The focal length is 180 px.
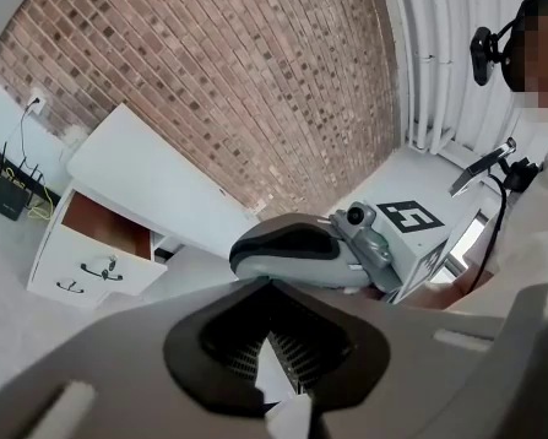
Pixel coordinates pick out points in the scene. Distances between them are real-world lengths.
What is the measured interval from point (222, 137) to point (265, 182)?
0.495 meters

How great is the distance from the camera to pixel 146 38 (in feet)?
1.535

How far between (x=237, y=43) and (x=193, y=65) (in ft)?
0.820

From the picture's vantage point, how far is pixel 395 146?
1.997 metres

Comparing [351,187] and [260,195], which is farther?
[351,187]

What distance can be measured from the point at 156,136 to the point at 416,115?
2400mm

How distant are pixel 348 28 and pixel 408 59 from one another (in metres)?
0.699

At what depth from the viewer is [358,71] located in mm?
1057

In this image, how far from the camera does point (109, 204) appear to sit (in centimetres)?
36.2

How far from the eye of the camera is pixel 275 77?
2.841ft

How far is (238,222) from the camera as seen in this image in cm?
107.9

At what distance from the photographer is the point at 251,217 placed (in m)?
1.395

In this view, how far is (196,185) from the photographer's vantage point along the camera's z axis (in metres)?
0.866

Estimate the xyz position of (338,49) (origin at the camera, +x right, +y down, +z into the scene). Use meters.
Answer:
(0.446, -1.101, 0.880)

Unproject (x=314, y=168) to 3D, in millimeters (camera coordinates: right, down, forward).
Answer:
(352, -434, 1532)

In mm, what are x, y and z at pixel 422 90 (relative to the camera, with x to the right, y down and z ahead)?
(1328, -1079, 1127)

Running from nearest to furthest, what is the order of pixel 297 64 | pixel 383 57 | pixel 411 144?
pixel 297 64 < pixel 383 57 < pixel 411 144

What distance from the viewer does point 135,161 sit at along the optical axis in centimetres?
50.3

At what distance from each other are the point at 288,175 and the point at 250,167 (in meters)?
0.358

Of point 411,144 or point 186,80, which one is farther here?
point 411,144

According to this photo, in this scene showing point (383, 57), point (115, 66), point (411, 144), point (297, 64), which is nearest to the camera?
point (115, 66)

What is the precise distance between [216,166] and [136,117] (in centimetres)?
53.6

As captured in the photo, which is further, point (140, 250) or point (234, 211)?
point (234, 211)
